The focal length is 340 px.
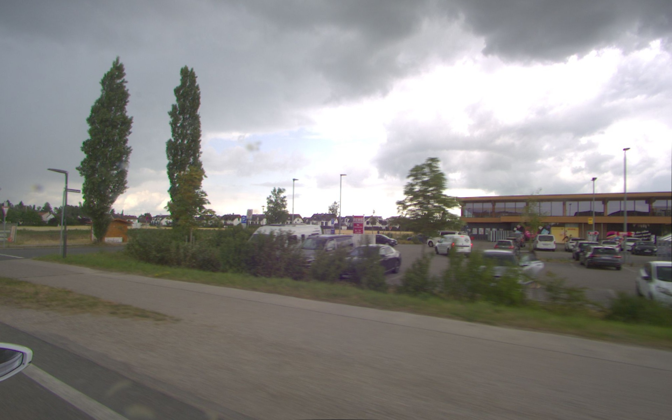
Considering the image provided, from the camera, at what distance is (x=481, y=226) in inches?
2679

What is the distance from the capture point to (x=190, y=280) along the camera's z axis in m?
10.4

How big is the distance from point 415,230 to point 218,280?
274 inches

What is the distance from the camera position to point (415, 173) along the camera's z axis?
1211cm

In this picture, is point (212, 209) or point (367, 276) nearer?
point (367, 276)

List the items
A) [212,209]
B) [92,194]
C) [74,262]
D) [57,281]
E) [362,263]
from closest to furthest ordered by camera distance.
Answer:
[57,281] → [362,263] → [74,262] → [212,209] → [92,194]

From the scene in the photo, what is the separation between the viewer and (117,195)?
2920 centimetres

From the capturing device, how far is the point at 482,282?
9526 millimetres

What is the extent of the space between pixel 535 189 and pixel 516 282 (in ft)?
75.3

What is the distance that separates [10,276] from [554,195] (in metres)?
68.9

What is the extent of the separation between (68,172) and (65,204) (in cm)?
318

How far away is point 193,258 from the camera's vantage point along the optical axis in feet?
55.3

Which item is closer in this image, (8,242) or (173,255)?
(173,255)

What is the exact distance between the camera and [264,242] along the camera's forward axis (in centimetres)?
1492

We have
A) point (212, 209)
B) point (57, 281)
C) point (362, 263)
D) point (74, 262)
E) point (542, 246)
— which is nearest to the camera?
point (57, 281)

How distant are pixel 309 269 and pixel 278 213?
3120 centimetres

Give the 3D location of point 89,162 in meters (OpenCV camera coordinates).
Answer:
(-20.34, -4.29, 28.33)

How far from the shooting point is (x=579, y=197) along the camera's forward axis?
190 feet

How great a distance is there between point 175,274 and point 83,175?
24133mm

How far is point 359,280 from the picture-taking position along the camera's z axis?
13807 millimetres

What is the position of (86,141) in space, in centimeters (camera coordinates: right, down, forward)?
(-2068, -593, 2846)

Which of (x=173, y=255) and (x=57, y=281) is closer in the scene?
(x=57, y=281)

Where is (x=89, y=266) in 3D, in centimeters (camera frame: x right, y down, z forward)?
(-981, 191, 1367)
